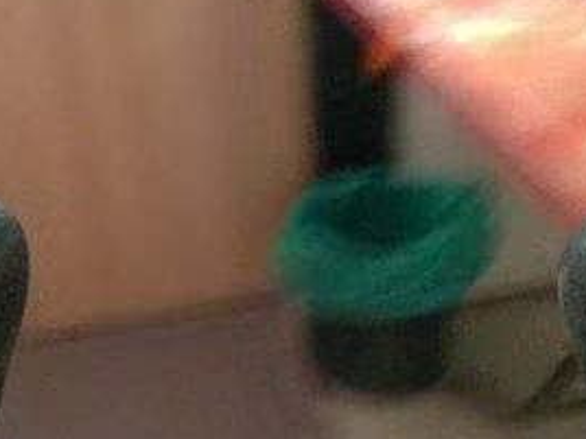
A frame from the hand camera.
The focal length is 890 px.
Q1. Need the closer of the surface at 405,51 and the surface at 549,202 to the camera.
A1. Going with the surface at 549,202.

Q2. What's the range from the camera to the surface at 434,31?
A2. It's 43cm away.

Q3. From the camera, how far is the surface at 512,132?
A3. Depth: 34cm.

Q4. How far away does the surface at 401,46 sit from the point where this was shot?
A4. Maybe 44cm.

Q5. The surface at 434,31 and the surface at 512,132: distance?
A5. They're about 11cm apart.

